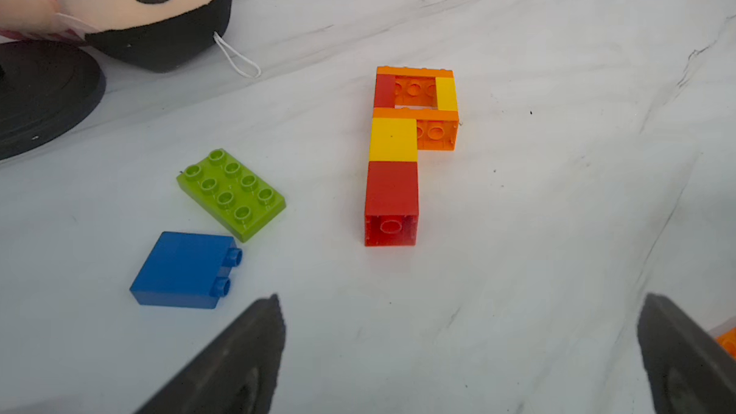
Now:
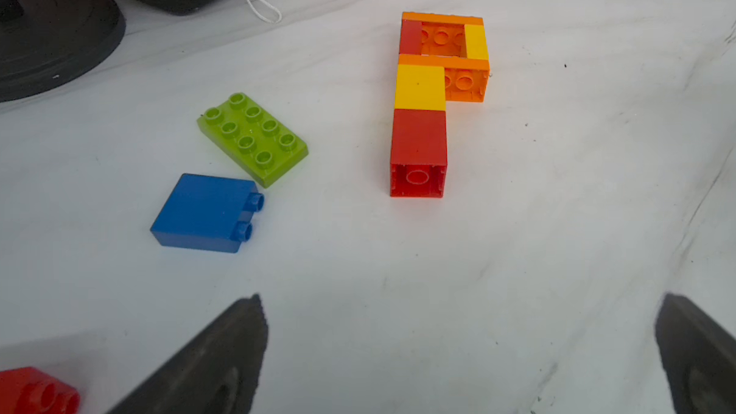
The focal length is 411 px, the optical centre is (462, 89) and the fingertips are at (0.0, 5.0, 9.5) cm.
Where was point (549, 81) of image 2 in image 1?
[516, 128]
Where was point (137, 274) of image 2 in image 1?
[113, 336]
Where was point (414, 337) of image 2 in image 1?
[387, 384]
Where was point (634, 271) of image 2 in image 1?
[594, 310]
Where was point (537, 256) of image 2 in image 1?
[504, 299]
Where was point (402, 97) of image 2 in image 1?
[376, 150]
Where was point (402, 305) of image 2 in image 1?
[376, 354]
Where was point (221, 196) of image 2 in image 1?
[200, 252]
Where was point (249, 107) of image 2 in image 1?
[229, 163]
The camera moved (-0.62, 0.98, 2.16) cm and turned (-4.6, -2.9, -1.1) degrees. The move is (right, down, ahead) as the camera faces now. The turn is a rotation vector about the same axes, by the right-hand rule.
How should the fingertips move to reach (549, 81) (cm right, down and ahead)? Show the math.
Match in image 1: (516, 128)
Lens distortion: small, but non-square pixels can throw off triangulation
Estimated depth ≈ 33.1 cm
Right of the camera = (x - centre x) * depth / focal length = (549 - 462) * 33.1 / 411 = 7.0 cm
Down from the camera = (y - centre y) * depth / focal length = (81 - 89) * 33.1 / 411 = -0.6 cm
From the fingertips = (right, down, depth) - fingertips = (7.0, -0.6, 33.1) - (0.0, 5.0, 9.5) = (7.0, -5.6, 23.6) cm
Would closing now pinch that exact spot? no
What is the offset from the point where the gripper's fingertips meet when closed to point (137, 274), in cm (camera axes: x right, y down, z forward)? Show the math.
Match in image 1: (113, 336)
Lens distortion: small
Corrected for the turn = (113, 336) rotated by (4.6, 2.9, 1.1) degrees = (157, 279)
Shift in x = 157 - 137 = 20 px
Pixels from centre = 157 - 462 = -305 px
Depth = (focal length * move right - pixels from centre * move ahead) / shift = (411 * (-0.62) - (-305) * 2.16) / 20 = (-254.82 - (-658.8)) / 20 = 403.98 / 20 = 20.2 cm
Right of the camera ≈ -16.1 cm
Down from the camera ≈ 8.6 cm
From the fingertips = (right, down, depth) - fingertips = (-16.1, 8.6, 20.2) - (0.0, 5.0, 9.5) = (-16.1, 3.6, 10.7) cm
Would closing now pinch that exact spot? no
